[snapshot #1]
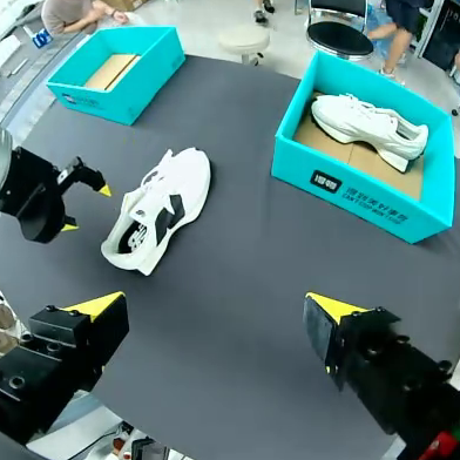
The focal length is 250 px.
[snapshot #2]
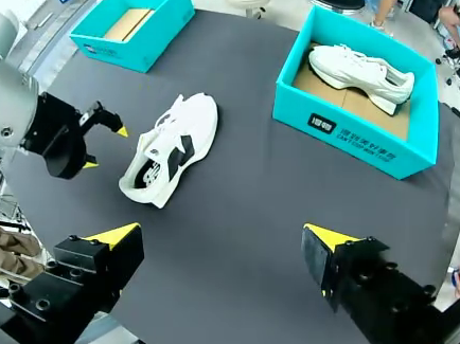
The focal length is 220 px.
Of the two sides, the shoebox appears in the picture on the right.
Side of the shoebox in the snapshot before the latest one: right.
